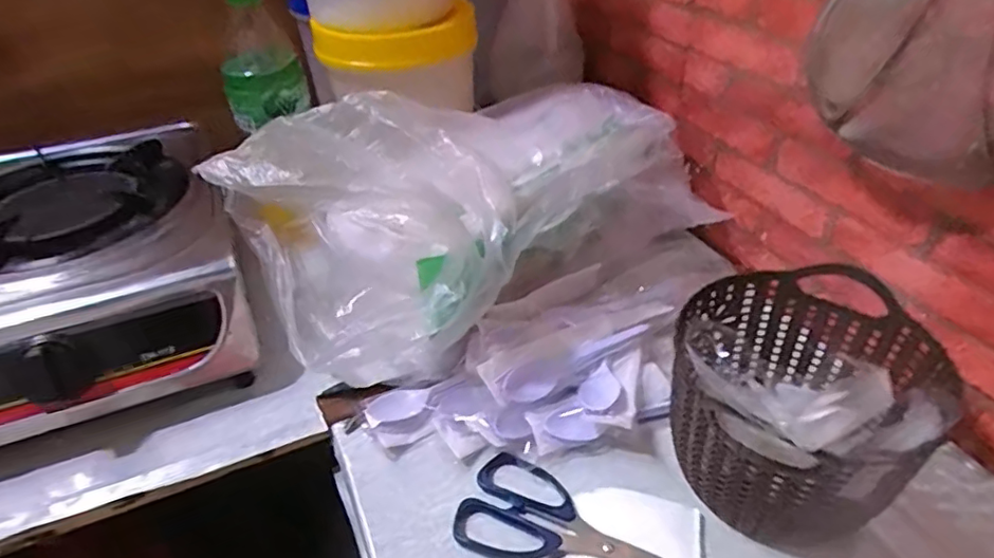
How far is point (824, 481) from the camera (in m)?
0.352
